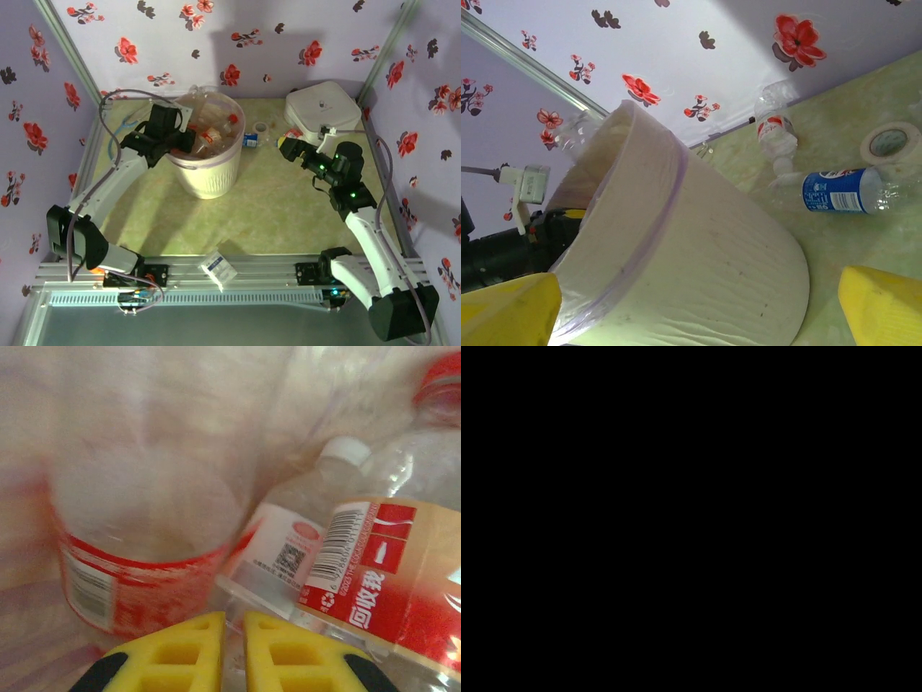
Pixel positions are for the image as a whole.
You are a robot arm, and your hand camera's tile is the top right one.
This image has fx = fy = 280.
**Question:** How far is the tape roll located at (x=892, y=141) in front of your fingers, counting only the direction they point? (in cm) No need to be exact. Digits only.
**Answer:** 27

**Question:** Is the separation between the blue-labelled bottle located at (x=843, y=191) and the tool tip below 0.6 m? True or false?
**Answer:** true

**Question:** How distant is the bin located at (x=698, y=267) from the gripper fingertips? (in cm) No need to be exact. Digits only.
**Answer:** 17

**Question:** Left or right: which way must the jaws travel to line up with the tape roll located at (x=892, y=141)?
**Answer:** right

